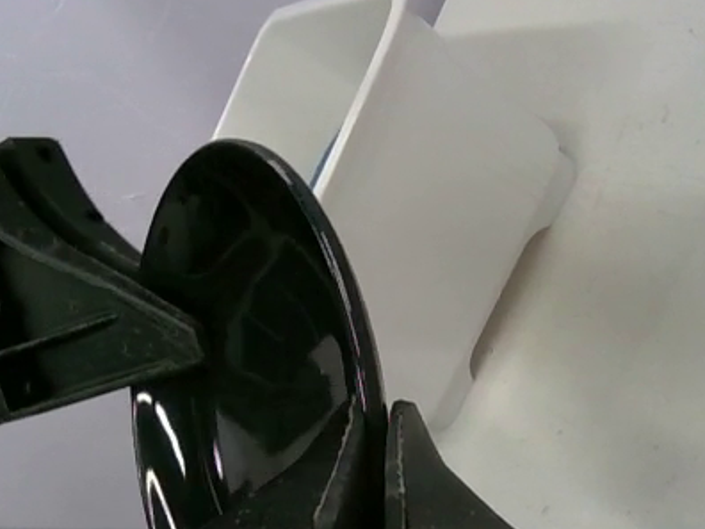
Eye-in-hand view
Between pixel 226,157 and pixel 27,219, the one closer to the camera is pixel 226,157.
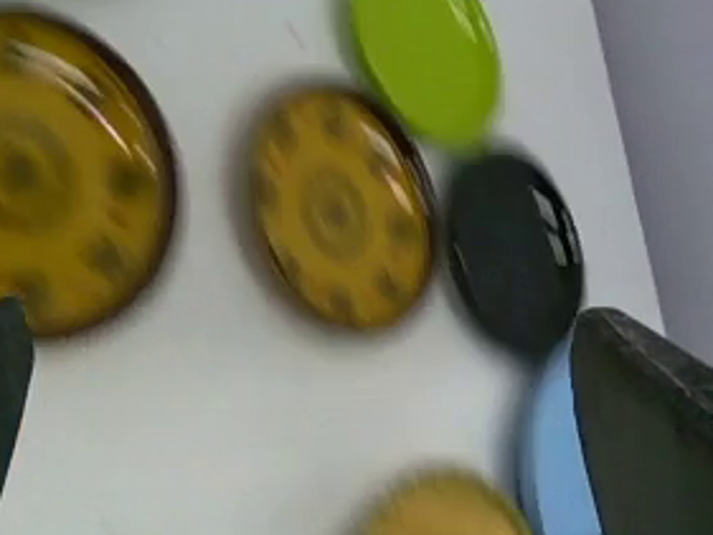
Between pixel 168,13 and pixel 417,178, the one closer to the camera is pixel 168,13.
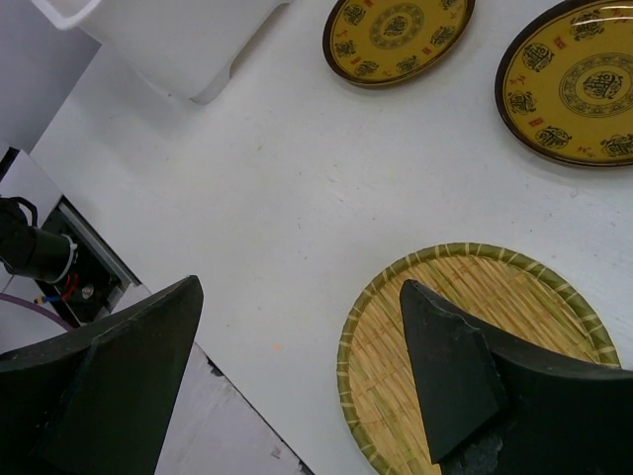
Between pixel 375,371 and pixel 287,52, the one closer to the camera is pixel 375,371.
